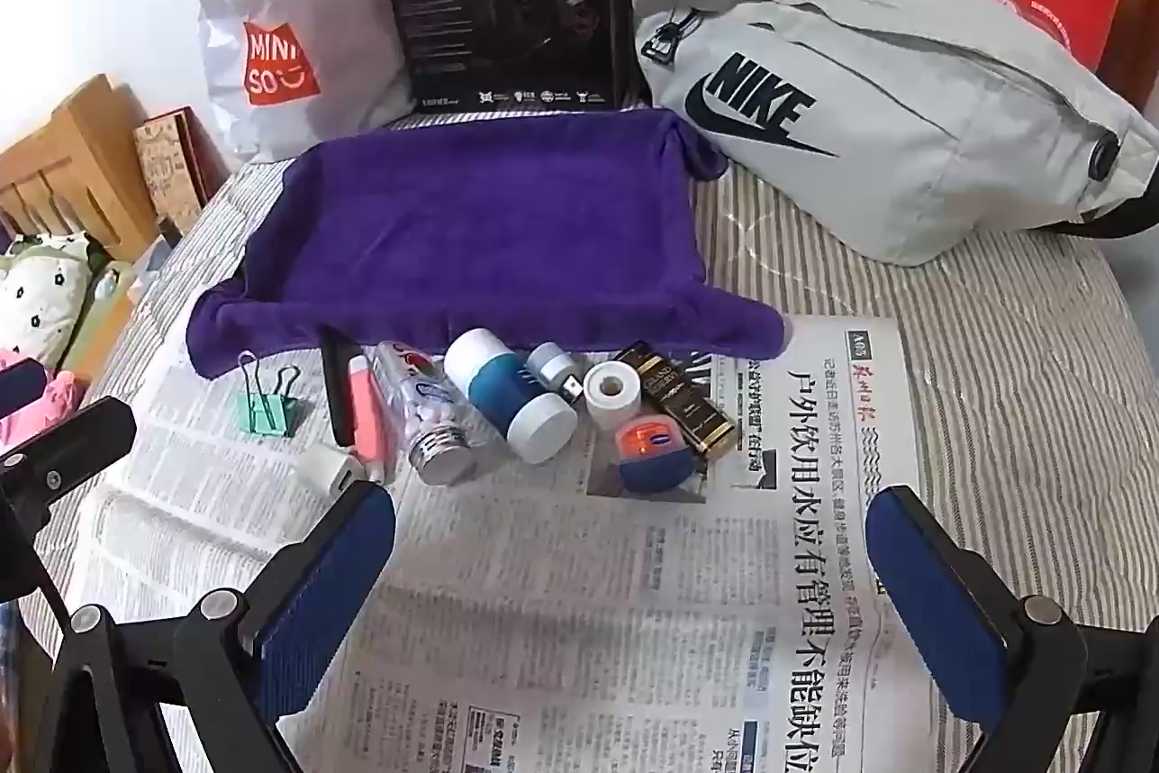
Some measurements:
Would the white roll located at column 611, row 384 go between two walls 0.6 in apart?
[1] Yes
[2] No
2

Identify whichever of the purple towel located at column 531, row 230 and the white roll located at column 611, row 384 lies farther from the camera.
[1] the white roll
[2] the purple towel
2

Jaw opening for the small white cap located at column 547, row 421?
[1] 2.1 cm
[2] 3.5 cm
2

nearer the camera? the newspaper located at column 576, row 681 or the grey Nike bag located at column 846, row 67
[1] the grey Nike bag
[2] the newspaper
2

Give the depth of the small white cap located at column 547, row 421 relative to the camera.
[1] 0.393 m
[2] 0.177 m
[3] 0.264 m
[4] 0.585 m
3

